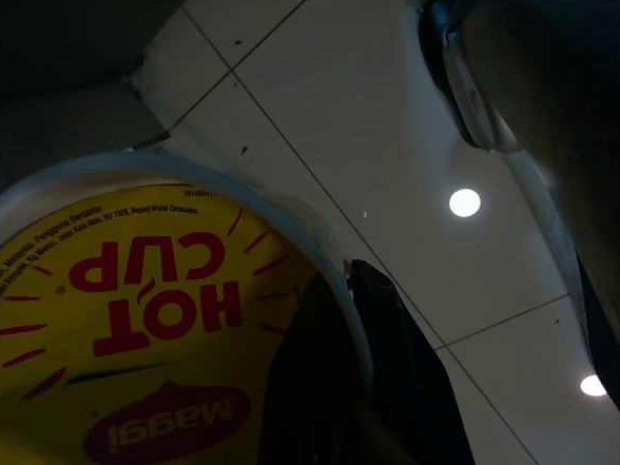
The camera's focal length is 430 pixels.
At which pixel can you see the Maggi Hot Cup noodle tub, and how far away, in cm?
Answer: (136, 332), 10.0 cm
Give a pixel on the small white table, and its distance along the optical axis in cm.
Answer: I don't see the small white table anywhere in the frame.
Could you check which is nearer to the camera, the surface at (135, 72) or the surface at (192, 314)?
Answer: The closer one is the surface at (192, 314).
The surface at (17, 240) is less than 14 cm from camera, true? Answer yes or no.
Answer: yes
